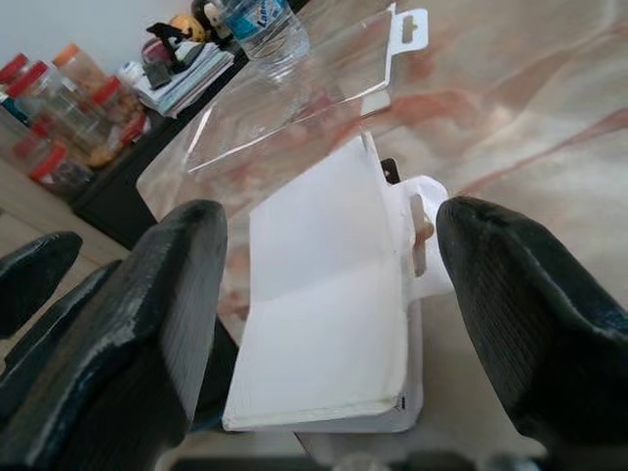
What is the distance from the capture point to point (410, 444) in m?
0.116

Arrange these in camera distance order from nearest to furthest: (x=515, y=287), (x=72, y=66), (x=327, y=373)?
(x=515, y=287) → (x=327, y=373) → (x=72, y=66)

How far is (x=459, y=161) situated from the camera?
17.3cm

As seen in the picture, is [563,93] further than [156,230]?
Yes

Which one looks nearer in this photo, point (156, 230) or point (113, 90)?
point (156, 230)

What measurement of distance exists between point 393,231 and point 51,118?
1.086 meters

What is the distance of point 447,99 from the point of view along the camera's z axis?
0.203 m

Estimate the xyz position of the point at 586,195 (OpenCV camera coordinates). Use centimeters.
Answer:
(9.4, -1.2, 13.3)

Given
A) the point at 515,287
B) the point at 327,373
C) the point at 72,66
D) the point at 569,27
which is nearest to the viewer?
the point at 515,287

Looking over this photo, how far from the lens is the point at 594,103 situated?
15.3 cm

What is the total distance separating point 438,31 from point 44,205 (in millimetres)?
965

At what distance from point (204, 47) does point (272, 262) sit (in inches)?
38.49

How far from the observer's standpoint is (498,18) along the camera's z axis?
219mm

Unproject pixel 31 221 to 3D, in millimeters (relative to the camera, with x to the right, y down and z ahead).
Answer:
(-584, -19, 818)

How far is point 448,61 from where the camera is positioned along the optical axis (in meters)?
0.222

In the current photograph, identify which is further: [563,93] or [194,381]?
[563,93]

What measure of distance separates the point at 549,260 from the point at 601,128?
0.382 feet

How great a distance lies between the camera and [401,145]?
20.2cm

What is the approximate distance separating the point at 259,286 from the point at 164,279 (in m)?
0.133

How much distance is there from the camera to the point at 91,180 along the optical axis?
3.335 ft

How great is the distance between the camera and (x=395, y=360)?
12.5 centimetres

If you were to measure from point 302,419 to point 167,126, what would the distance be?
0.987 meters

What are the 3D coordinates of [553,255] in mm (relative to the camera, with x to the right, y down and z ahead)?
(40, 4, 64)
